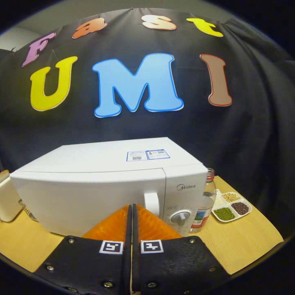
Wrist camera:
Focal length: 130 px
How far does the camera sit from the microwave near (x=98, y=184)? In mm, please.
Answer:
169 millimeters
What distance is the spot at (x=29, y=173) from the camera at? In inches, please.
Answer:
6.7 inches
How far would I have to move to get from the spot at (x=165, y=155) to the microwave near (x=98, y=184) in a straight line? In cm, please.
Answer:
13.7 centimeters
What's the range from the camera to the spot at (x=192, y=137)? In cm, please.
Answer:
53.5 centimeters
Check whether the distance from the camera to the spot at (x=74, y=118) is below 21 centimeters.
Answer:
no
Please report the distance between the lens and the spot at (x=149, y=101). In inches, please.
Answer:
19.4 inches
